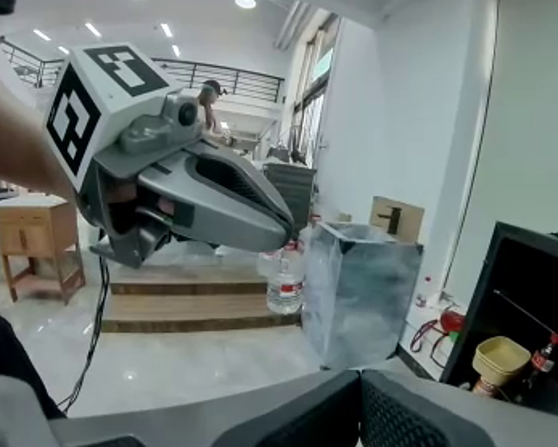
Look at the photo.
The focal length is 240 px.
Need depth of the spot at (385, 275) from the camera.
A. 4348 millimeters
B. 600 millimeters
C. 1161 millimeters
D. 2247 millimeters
C
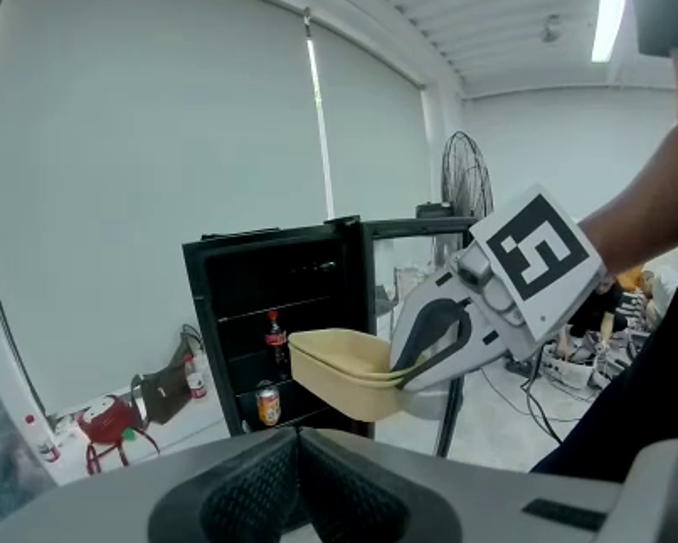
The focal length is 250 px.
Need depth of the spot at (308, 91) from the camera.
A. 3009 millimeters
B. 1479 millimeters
B
